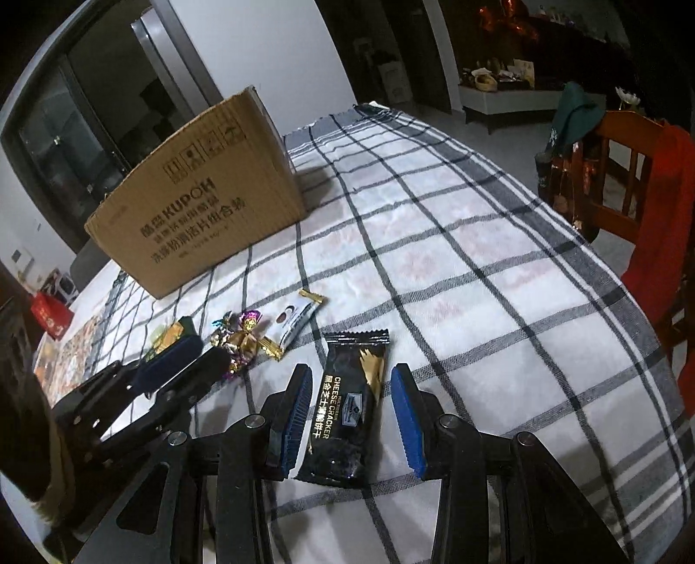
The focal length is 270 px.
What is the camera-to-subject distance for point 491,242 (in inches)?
7.18

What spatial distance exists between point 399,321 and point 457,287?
0.046 m

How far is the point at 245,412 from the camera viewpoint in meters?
0.166

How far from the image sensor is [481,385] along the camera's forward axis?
0.427 feet

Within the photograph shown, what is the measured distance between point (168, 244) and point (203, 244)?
4.3 cm

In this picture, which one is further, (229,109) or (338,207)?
(338,207)

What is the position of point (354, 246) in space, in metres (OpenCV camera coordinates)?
(0.002, -0.045, 0.227)

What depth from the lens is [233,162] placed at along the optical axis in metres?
0.205

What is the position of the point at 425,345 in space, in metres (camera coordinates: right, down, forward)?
(0.044, 0.028, 0.156)

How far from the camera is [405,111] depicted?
8.041 ft

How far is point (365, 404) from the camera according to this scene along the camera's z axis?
13.6 cm

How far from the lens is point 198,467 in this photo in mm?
62

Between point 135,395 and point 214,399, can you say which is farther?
point 214,399

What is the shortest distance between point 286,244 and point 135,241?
181 mm

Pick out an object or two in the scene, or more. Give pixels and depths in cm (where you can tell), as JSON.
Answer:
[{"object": "box", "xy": [196, 204], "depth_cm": 22.1}, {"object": "black cheese cracker packet", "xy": [348, 408], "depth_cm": 13.7}, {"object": "red bag", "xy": [50, 315]}]

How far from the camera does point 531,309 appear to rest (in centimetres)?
14.3

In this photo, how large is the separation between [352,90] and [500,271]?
1382 mm
